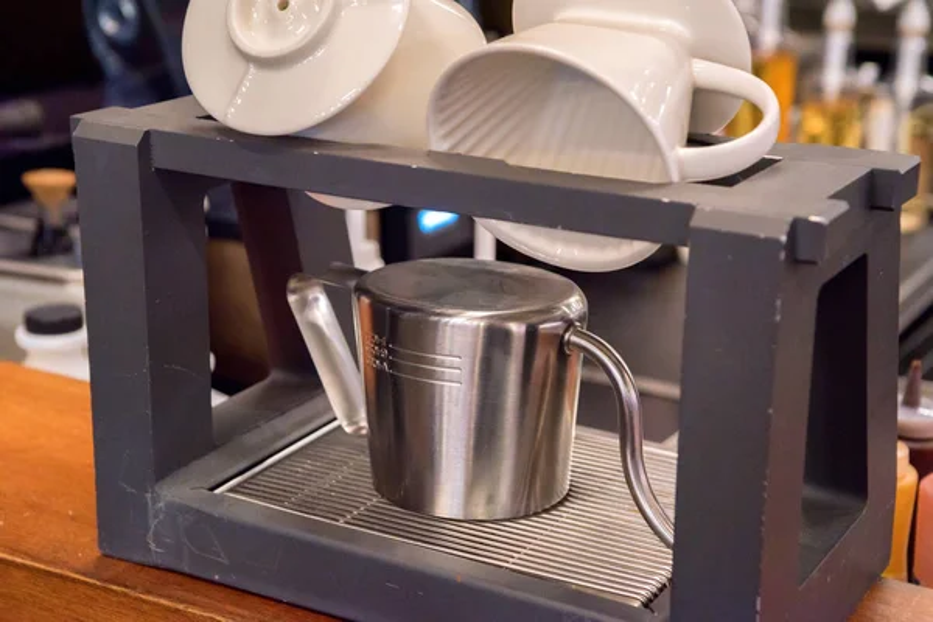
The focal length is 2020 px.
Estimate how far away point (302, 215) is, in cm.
97.7
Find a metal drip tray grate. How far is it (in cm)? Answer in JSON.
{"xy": [517, 546], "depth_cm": 82.2}
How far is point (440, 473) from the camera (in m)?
0.835
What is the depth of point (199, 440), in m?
0.893
